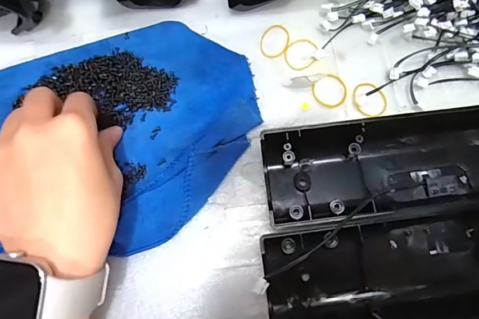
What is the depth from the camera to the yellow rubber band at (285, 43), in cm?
33.2
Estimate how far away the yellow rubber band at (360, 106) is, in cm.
31.7
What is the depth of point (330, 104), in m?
0.319
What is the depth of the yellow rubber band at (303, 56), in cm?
33.1
